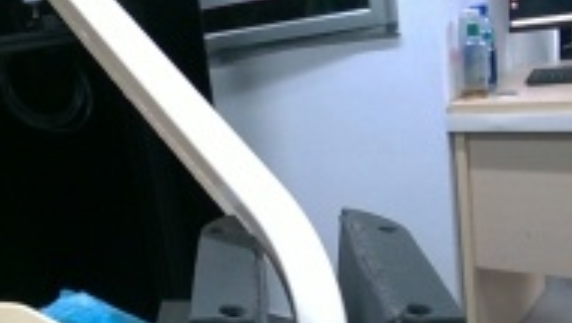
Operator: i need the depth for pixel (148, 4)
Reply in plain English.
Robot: The camera is separated from pixel (148, 4) by 1.61 meters.
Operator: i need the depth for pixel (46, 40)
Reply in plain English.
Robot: The camera is separated from pixel (46, 40) by 1.55 meters.
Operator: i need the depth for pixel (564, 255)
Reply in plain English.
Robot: The camera is separated from pixel (564, 255) by 1.49 meters.
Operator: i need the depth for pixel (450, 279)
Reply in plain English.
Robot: The camera is separated from pixel (450, 279) by 1.64 meters.
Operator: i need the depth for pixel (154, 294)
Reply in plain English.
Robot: The camera is separated from pixel (154, 294) by 1.86 meters.
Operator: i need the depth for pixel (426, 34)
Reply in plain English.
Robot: The camera is separated from pixel (426, 34) by 1.52 meters.
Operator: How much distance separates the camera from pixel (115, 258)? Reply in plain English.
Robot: From the lens, pixel (115, 258) is about 1.78 meters away.
